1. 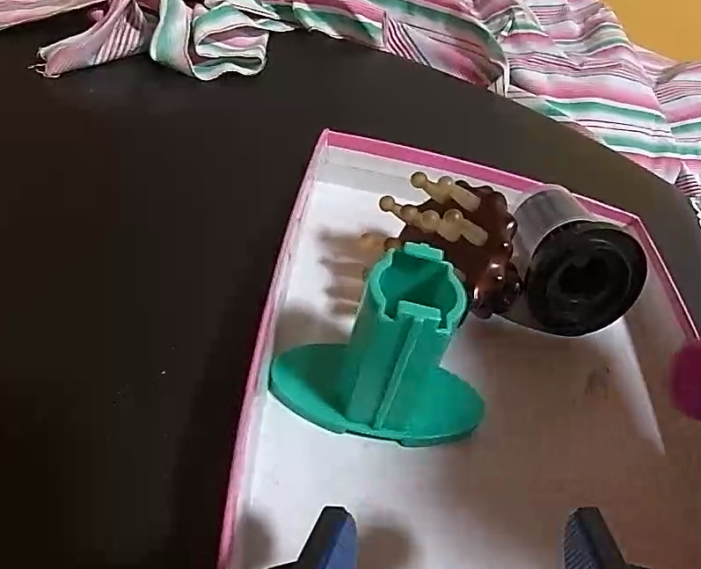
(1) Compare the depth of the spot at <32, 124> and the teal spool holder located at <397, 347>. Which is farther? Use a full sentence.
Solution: Of the pair the spot at <32, 124> and the teal spool holder located at <397, 347>, the one farther out is the spot at <32, 124>.
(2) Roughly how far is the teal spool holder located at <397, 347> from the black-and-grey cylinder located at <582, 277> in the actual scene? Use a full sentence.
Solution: Between the teal spool holder located at <397, 347> and the black-and-grey cylinder located at <582, 277>, the distance is 118 mm.
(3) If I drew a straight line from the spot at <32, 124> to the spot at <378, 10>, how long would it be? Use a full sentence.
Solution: Measured in 3D, the distance from the spot at <32, 124> to the spot at <378, 10> is 315 mm.
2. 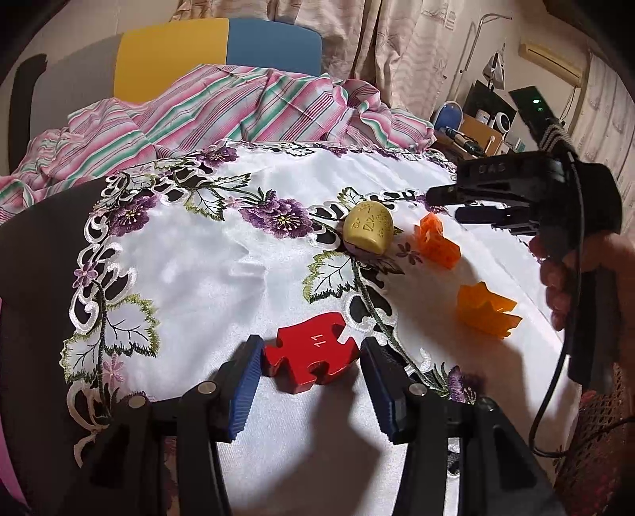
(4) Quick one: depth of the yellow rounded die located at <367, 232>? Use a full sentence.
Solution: The yellow rounded die located at <367, 232> lies at roughly 183 mm from the camera.
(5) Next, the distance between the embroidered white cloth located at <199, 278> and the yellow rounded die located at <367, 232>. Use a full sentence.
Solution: distance from the embroidered white cloth located at <199, 278> to the yellow rounded die located at <367, 232> is roughly 126 mm
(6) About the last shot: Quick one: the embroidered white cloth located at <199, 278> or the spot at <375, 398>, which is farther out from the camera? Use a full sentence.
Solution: Between the spot at <375, 398> and the embroidered white cloth located at <199, 278>, the more distant from the lens is the embroidered white cloth located at <199, 278>.
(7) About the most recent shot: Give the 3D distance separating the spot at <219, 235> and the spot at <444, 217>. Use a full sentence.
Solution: The direct distance between the spot at <219, 235> and the spot at <444, 217> works out to 285 mm.
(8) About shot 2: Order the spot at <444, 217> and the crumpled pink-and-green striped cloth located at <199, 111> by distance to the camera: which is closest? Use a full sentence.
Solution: Of the two, the spot at <444, 217> and the crumpled pink-and-green striped cloth located at <199, 111>, the one nearest the camera is the spot at <444, 217>.
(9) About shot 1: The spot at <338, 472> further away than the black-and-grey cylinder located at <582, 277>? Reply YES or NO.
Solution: NO
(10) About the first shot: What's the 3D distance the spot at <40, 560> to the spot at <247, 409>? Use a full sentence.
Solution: The spot at <247, 409> lies at a distance from the spot at <40, 560> of about 83 mm.
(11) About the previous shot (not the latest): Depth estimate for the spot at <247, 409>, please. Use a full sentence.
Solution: The spot at <247, 409> has a depth from the camera of 146 mm.
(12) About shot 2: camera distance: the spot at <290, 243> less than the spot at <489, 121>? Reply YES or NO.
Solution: YES
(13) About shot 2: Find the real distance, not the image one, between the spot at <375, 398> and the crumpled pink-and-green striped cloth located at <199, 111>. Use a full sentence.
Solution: The distance from the spot at <375, 398> to the crumpled pink-and-green striped cloth located at <199, 111> is 604 mm.
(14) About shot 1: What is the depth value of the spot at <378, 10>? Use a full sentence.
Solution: The spot at <378, 10> sits 459 mm from the camera.
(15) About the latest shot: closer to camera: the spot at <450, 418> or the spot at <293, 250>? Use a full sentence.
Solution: Between the spot at <450, 418> and the spot at <293, 250>, the one more in the foreground is the spot at <450, 418>.
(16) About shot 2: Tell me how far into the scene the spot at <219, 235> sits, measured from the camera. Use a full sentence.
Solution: The depth of the spot at <219, 235> is 174 mm.
